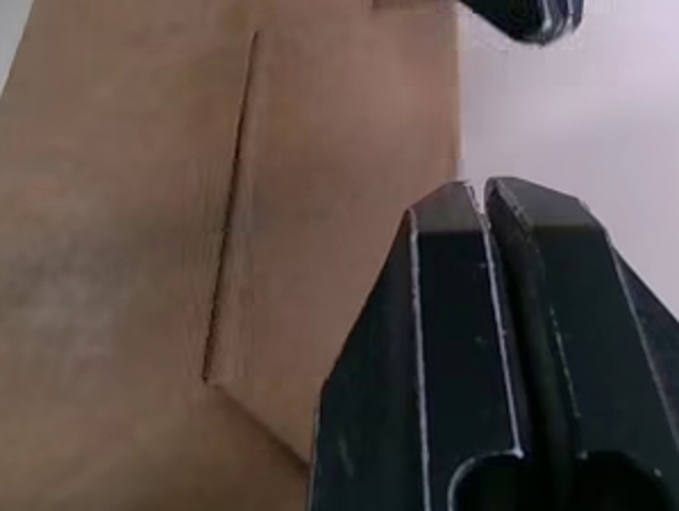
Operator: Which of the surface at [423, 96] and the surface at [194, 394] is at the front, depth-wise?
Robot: the surface at [194, 394]
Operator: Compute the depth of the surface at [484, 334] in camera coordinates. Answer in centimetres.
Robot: about 6.8 centimetres
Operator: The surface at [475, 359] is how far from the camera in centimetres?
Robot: about 6.6 centimetres
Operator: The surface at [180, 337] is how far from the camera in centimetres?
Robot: about 10.8 centimetres
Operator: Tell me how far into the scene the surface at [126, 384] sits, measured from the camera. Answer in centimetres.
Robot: about 10.5 centimetres
